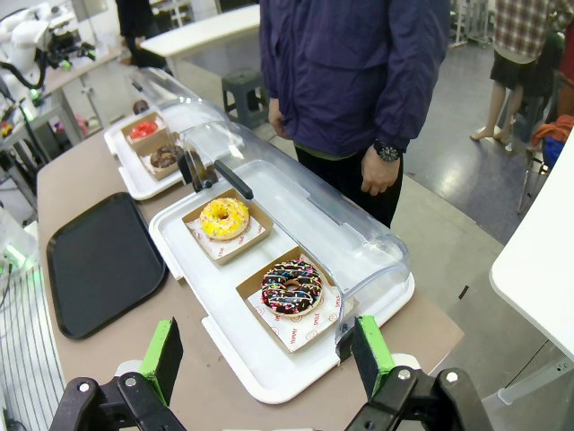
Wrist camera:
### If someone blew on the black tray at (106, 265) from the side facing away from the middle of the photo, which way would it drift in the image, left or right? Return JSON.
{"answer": "right"}

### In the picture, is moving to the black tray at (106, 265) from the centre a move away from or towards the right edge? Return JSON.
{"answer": "away from"}

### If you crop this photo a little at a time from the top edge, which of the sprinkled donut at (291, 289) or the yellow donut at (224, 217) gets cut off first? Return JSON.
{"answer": "the yellow donut"}

